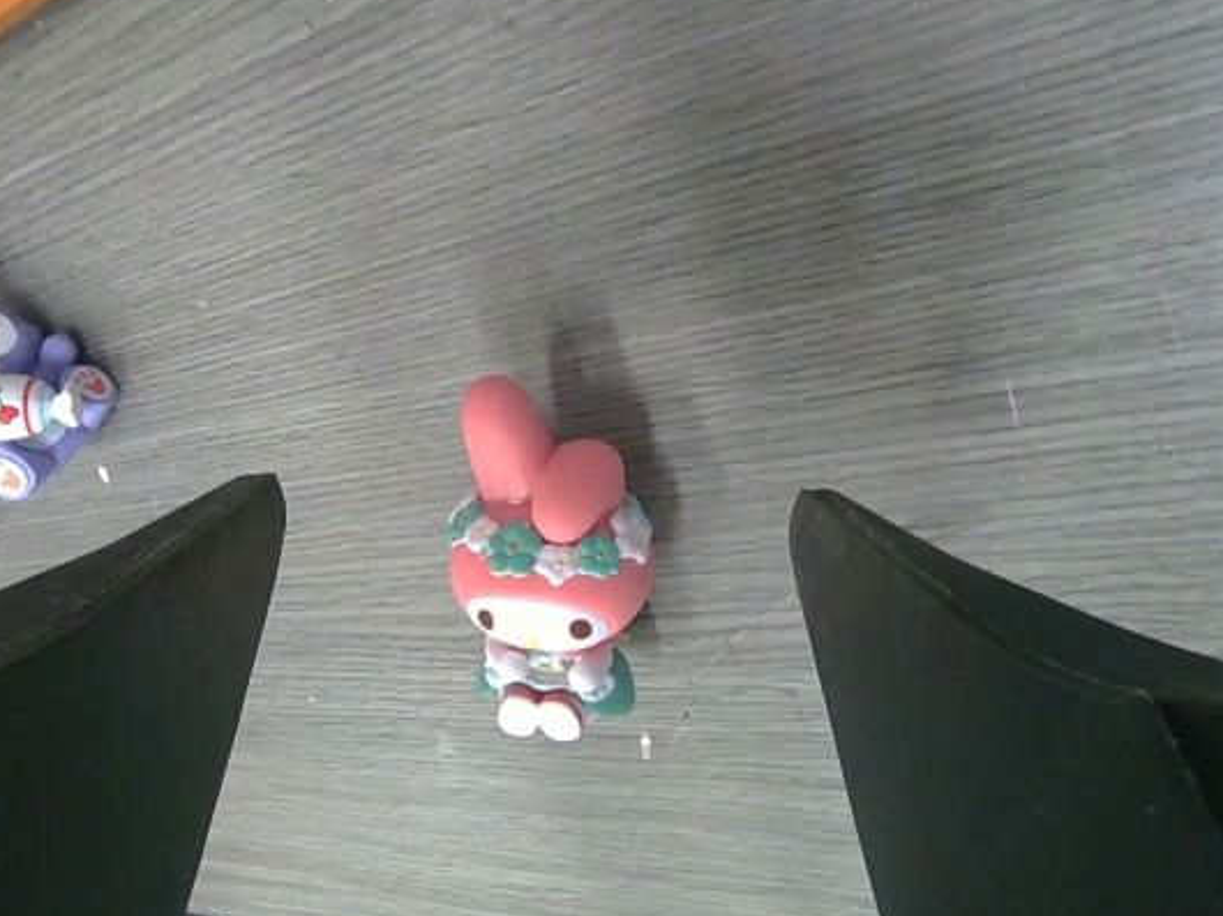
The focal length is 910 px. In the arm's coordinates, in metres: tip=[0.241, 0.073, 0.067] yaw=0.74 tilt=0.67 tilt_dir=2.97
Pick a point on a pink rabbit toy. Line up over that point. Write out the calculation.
Pink rabbit toy: pixel (552, 538)
Going straight down, the gripper lands at: (643, 394)
Offset right in the picture ≈ -0.006 m
Offset up in the picture ≈ -0.020 m
Picture right, in the arm's axes = (cos(yaw), sin(yaw)) = (cos(0.74), sin(0.74)) = (0.738, 0.674)
Picture up, in the arm's axes = (-sin(yaw), cos(yaw)) = (-0.674, 0.738)
Move = offset right * picture right + offset up * picture up = -0.006 * (0.738, 0.674) + (-0.020) * (-0.674, 0.738) = (0.009, -0.019) m
Goal = tip + move = (0.241, 0.073) + (0.009, -0.019) = (0.250, 0.054) m
Distance to move = sqrt(0.009^2 + (-0.019)^2) = 0.021 m
Lined up before moving (within 0.02 m)? 0.021 >= 0.02, so no
